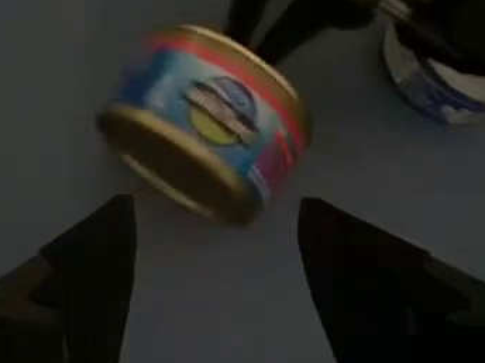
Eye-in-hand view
Q1. In this picture, how far from the camera is the blue-and-red labelled can at (454, 96)? Roughly is fine. Say it as you would aloud.
A1. Twenty-five centimetres

Q2. The blue-and-red labelled can at (454, 96) is to the right of the end effector, true? Return a boolean.
A2. True

